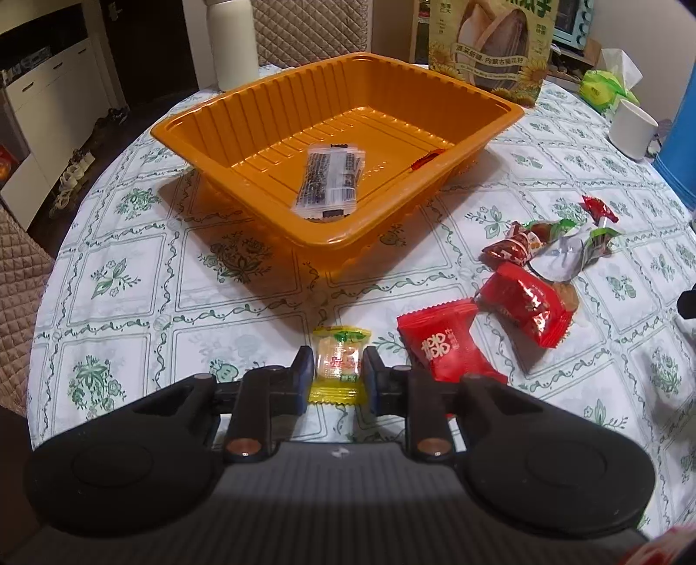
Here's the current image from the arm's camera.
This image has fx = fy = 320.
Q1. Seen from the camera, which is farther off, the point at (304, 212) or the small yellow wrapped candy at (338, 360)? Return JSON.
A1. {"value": "point at (304, 212)"}

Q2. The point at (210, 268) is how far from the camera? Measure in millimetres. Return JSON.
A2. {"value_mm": 208}

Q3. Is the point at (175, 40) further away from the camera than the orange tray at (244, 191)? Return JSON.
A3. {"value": true}

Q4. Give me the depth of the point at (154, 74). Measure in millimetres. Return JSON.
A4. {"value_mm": 2079}

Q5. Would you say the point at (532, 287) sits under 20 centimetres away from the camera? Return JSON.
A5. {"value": true}

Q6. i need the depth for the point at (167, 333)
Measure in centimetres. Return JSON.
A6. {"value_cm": 17.8}

